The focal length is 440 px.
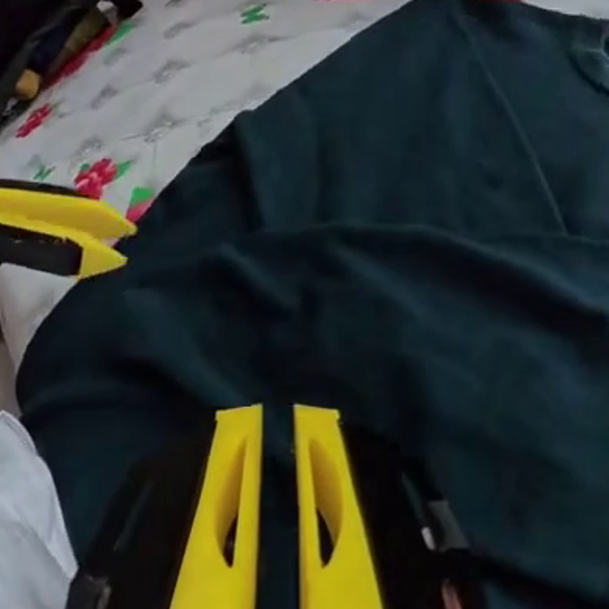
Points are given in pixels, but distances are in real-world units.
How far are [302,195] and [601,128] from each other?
23.5 centimetres

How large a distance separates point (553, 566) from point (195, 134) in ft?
1.58

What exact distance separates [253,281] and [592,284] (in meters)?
0.21

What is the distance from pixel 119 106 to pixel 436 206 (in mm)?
493

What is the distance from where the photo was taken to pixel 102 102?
1.983 ft

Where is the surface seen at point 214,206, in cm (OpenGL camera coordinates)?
(-7.2, 8.2, -35.7)

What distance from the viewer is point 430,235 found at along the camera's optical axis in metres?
0.28

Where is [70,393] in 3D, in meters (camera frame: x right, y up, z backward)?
(-0.190, -0.065, -0.318)

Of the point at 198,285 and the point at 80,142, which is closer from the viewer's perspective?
the point at 198,285

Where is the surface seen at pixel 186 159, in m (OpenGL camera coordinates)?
(-0.117, 0.153, -0.441)

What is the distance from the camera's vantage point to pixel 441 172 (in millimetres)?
302

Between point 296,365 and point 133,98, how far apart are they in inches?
19.68

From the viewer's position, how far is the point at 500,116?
318 millimetres

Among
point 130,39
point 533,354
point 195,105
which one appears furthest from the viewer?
point 130,39

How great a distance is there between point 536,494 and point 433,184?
0.673 ft

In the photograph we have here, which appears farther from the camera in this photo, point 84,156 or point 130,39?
point 130,39

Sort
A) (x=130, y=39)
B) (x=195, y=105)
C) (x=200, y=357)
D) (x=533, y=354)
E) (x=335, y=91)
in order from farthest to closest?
(x=130, y=39), (x=195, y=105), (x=335, y=91), (x=200, y=357), (x=533, y=354)

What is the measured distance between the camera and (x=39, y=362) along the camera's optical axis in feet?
1.16

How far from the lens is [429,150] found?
315mm

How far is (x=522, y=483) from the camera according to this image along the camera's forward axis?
19.3cm

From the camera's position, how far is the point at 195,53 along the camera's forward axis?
0.56 m

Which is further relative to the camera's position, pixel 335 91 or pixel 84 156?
pixel 84 156

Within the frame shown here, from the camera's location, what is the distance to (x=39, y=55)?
2.328ft
